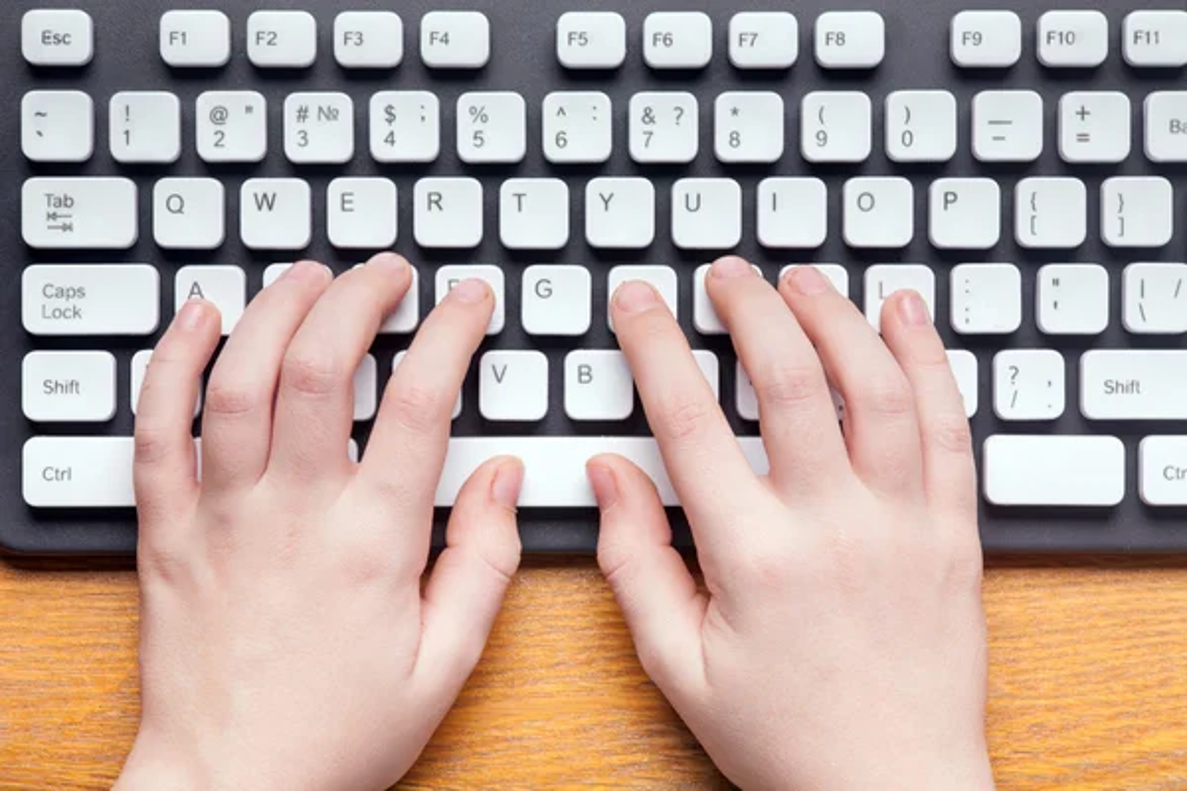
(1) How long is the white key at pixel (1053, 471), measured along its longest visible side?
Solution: Estimated 3 cm.
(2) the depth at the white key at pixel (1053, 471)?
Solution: Estimated at 37 cm.
